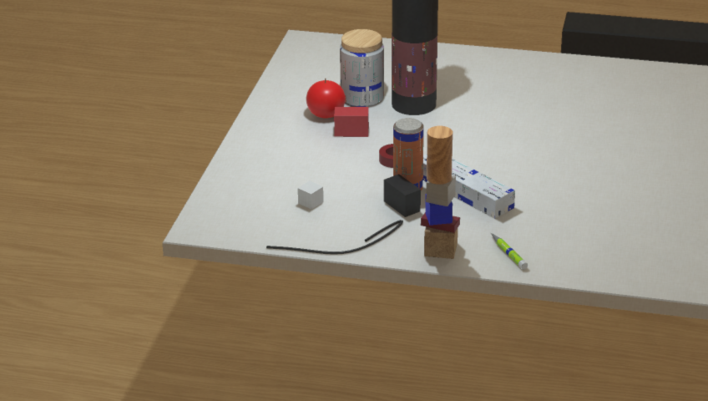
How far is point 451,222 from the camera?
251.3 cm

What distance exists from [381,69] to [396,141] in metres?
0.35

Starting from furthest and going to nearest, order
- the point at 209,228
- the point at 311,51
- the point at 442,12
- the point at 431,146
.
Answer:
the point at 442,12
the point at 311,51
the point at 209,228
the point at 431,146

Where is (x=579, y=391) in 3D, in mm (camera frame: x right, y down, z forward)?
(473, 399, 3187)

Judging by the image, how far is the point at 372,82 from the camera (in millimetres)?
2966

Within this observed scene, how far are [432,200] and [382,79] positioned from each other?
1.819 ft

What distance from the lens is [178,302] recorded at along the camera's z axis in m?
3.47

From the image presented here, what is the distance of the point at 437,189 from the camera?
2.48m

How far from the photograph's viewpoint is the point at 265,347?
10.923 feet

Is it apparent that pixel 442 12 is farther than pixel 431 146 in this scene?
Yes

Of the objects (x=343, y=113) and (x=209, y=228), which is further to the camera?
(x=343, y=113)

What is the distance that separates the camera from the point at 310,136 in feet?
9.51

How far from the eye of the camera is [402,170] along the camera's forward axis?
2.68 m

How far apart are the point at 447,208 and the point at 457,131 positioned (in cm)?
43.8

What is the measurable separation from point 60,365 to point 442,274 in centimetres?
112.6

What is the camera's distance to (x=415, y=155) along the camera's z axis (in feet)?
8.75

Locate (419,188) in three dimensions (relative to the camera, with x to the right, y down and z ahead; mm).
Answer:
(117, -22, 2709)
